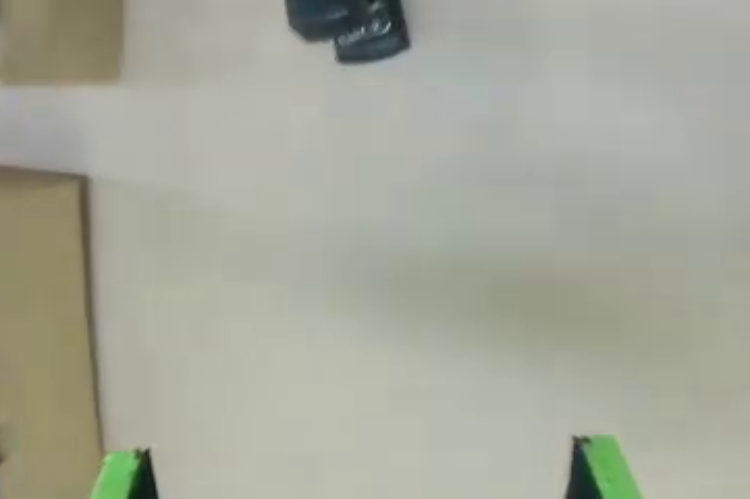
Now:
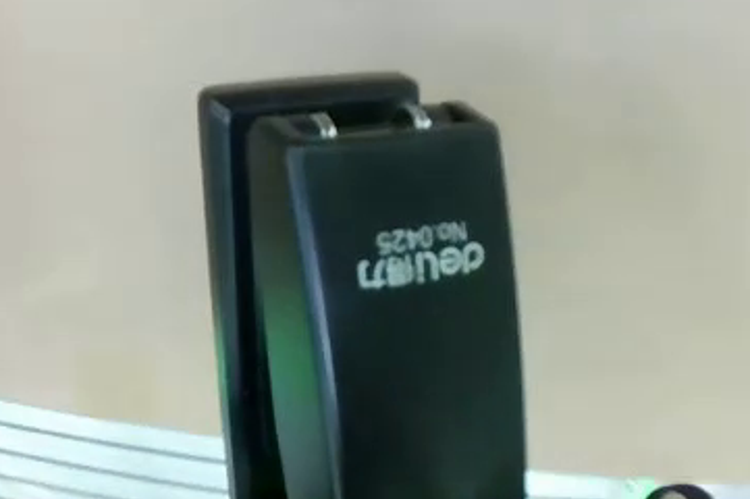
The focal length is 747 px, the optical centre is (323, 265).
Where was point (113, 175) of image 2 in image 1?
[302, 481]
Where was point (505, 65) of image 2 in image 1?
[630, 461]
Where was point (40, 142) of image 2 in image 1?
[245, 441]
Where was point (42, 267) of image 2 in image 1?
out of view
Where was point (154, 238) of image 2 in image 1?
out of view
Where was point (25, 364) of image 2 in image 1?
out of view
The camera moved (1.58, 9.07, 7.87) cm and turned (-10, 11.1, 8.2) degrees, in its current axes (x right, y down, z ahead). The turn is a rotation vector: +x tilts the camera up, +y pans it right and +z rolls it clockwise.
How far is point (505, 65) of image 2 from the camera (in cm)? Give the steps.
In image 1: (630, 461)
Lens distortion: too large to triangulate
Depth ≈ 26.9 cm
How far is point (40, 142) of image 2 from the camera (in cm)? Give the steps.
In image 1: (245, 441)
Lens distortion: too large to triangulate
Depth ≈ 30.9 cm
